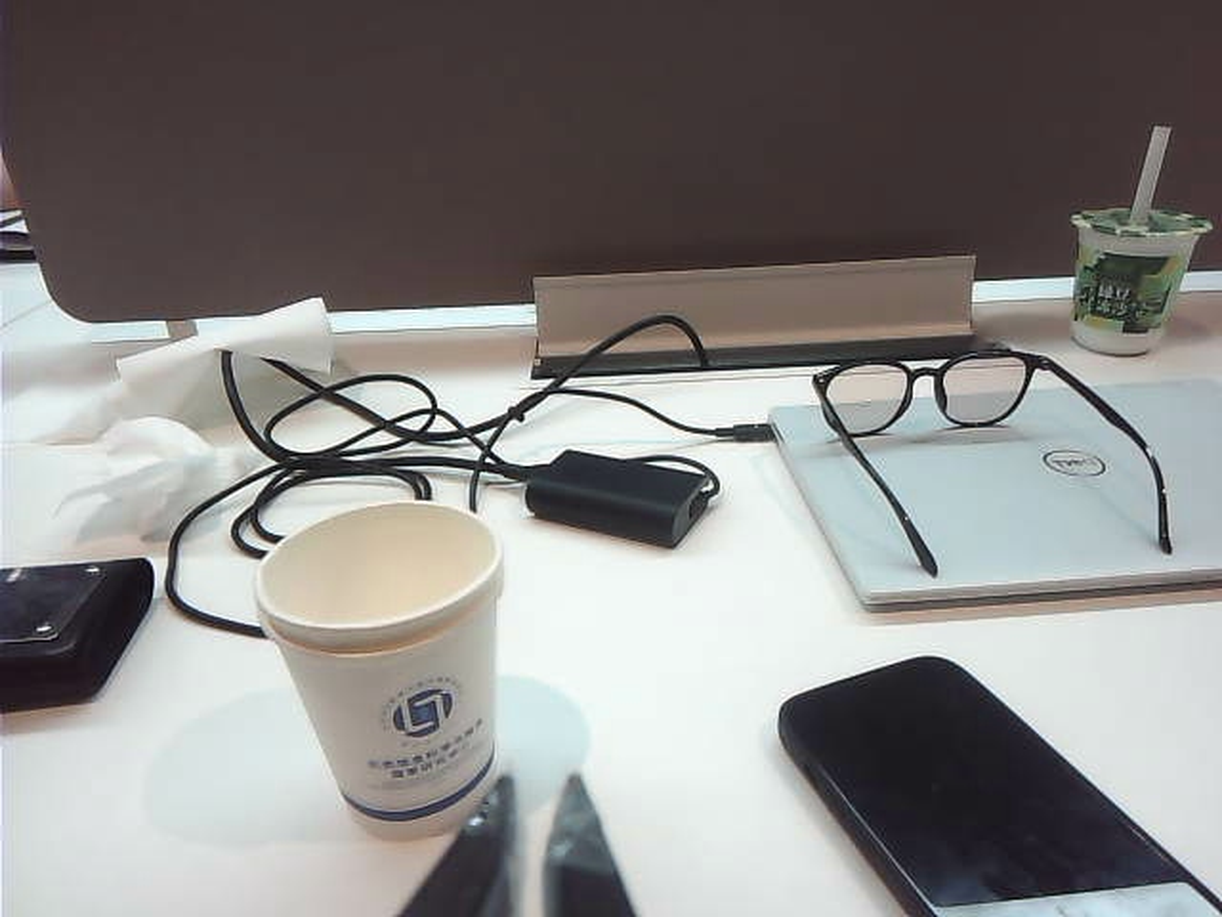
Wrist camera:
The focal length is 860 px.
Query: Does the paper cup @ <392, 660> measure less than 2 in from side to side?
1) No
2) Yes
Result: 1)
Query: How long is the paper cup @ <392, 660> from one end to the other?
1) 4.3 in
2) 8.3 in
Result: 1)
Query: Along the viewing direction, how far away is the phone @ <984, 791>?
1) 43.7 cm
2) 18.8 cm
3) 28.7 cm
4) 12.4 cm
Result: 3)
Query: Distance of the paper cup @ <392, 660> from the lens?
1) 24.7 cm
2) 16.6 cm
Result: 1)
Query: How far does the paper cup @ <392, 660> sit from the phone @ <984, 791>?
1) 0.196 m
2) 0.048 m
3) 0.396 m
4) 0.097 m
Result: 1)
